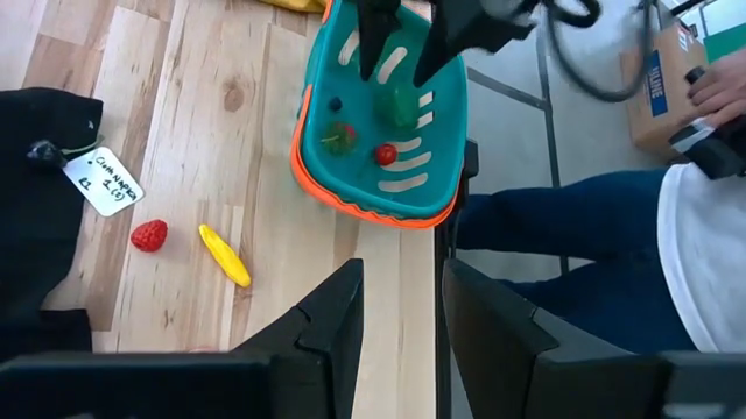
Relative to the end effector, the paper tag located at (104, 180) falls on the left.
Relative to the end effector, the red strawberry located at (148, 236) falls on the left.
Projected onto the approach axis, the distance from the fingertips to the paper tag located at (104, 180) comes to 19.5 cm.
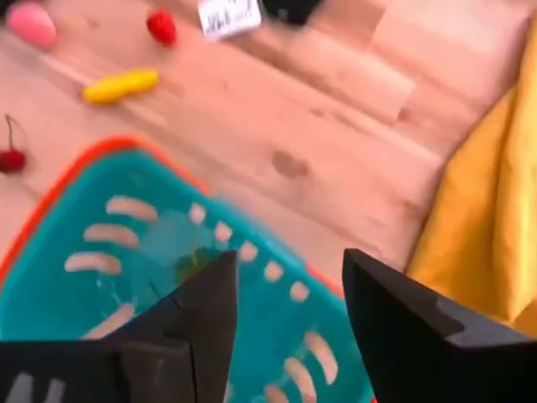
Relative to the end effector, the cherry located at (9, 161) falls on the left.
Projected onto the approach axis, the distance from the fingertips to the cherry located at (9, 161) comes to 20.5 cm.
